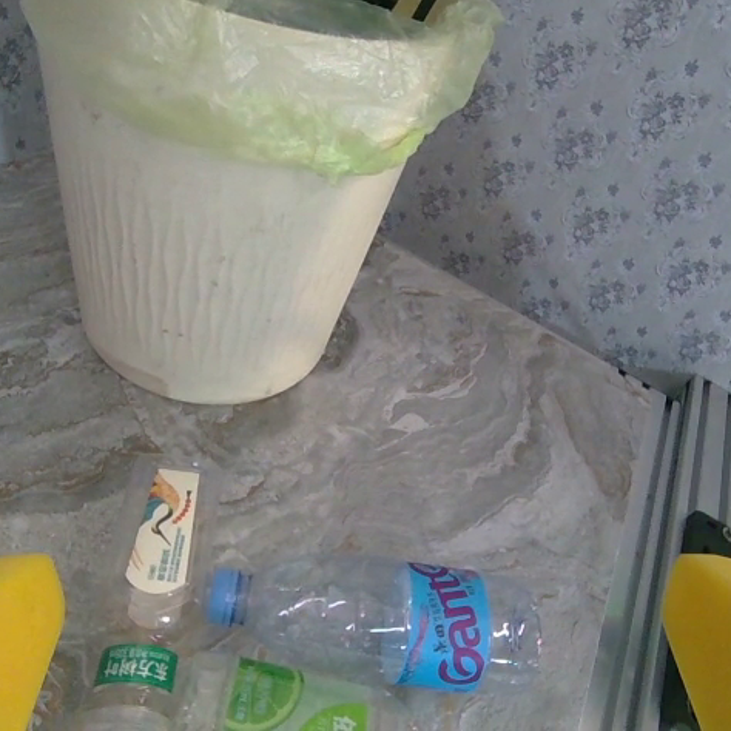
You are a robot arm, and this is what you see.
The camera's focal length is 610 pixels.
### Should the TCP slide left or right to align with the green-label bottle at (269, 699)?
Left

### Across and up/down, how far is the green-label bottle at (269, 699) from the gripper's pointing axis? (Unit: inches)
1.8 in left, 8.4 in down

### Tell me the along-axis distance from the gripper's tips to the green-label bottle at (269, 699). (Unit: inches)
5.1 in

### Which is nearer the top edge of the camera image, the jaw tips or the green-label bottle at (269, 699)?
The jaw tips

